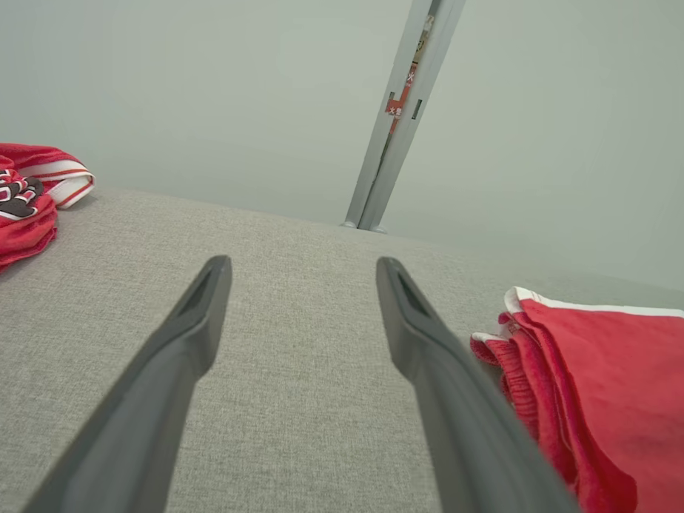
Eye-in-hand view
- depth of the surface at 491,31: 61.3 centimeters
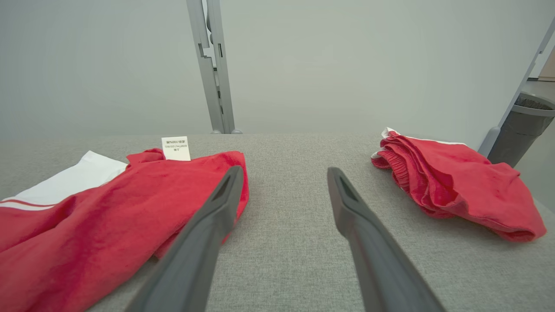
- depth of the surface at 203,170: 21.2 centimeters
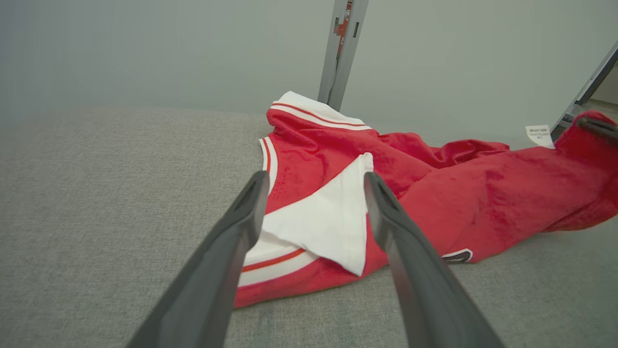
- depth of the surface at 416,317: 5.7 centimeters
